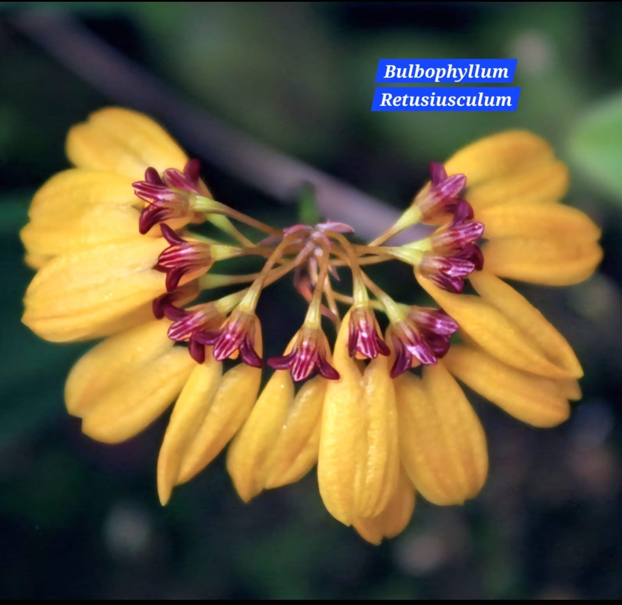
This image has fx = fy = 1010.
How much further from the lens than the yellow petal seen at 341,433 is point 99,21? 1.0 inches.
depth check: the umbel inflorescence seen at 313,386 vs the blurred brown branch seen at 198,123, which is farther The blurred brown branch.
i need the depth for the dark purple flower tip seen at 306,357 3.0 inches.
